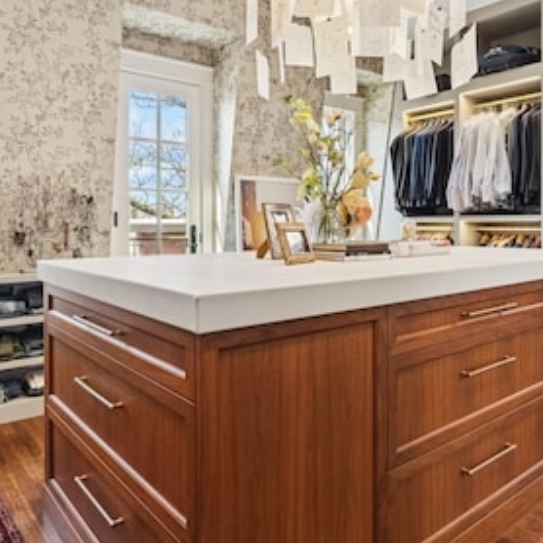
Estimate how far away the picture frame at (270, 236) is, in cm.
173.3
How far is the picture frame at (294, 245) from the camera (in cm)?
164.3
